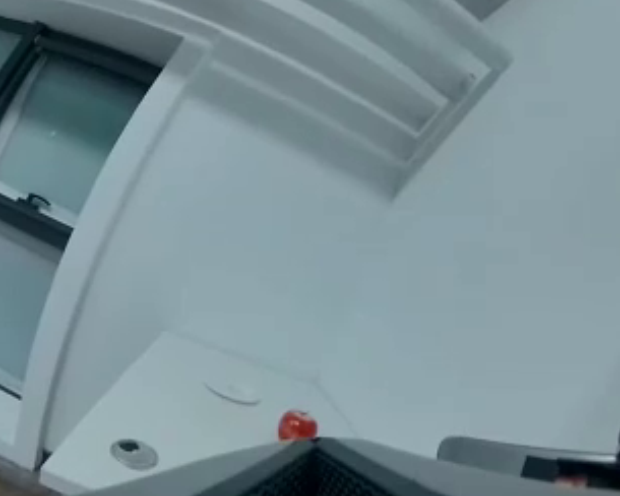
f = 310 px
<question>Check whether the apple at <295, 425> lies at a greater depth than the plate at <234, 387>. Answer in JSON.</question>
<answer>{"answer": false}</answer>
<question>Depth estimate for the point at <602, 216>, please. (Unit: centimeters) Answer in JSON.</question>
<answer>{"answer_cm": 43.8}</answer>
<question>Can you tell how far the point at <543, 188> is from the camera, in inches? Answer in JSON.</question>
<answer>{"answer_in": 23.7}</answer>
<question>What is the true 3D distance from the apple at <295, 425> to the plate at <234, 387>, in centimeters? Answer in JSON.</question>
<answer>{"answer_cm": 26.3}</answer>
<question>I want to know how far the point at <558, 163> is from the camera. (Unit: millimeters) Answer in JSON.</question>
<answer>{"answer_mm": 589}</answer>
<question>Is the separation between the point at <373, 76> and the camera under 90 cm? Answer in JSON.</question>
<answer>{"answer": false}</answer>
